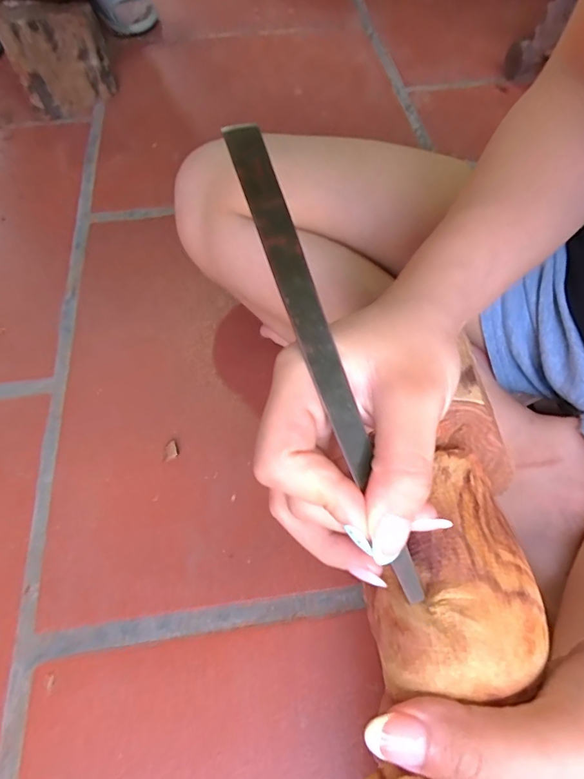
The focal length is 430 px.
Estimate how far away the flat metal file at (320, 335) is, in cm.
16.6
